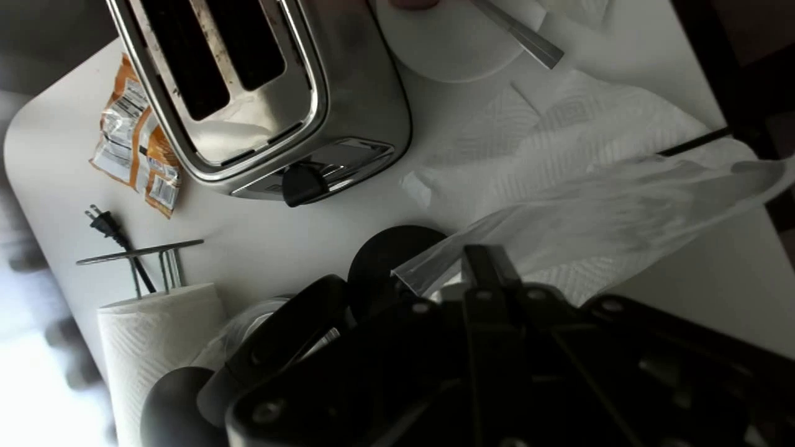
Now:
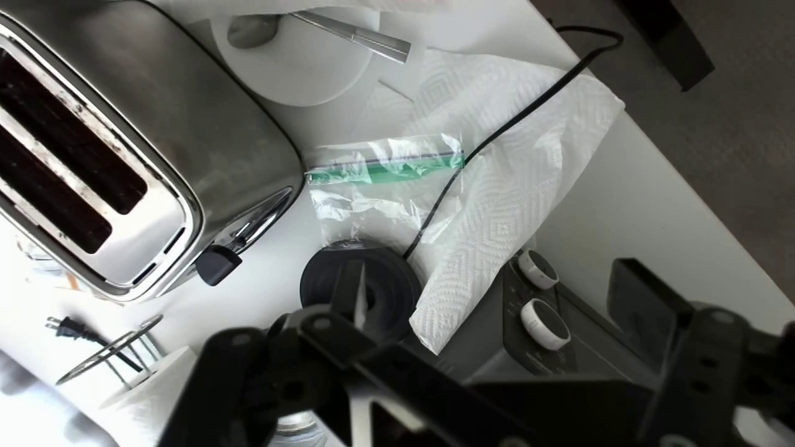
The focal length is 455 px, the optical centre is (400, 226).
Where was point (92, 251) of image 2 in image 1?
[197, 118]
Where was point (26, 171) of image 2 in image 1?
[170, 23]
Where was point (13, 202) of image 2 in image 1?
[147, 45]
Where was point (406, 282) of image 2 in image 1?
hidden
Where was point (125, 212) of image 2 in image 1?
[251, 88]
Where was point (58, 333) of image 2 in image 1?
[93, 223]
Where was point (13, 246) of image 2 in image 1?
[97, 122]
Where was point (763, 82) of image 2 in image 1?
out of view
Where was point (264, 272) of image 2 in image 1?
[325, 234]
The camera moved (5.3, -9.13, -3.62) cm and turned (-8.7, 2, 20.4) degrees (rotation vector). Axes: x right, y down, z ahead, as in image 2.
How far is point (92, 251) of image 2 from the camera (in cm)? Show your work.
Same point in image 1: (197, 118)
Lens distortion: small
Corrected for the turn = (197, 118) rotated by (8.7, -2, -20.4) degrees = (131, 127)
Parallax in y = 127 − 251 = -124 px
Pixels from centre = 127 − 226 = -99 px
Depth = (focal length × move down − pixels from centre × move ahead) / parallax = (455 × (-9.13) − (-99) × (-3.62)) / (-124) = (-4154.15 − 358.38) / (-124) = -4512.53 / (-124) = 36.4 cm
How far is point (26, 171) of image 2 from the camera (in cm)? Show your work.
Same point in image 1: (170, 23)
Lens distortion: small
Corrected for the turn = (170, 23) rotated by (8.7, -2, -20.4) degrees = (58, 38)
Parallax in y = 38 − 171 = -133 px
Pixels from centre = 38 − 226 = -188 px
Depth = (focal length × move down − pixels from centre × move ahead) / parallax = (455 × (-9.13) − (-188) × (-3.62)) / (-133) = (-4154.15 − 680.56) / (-133) = -4834.71 / (-133) = 36.4 cm
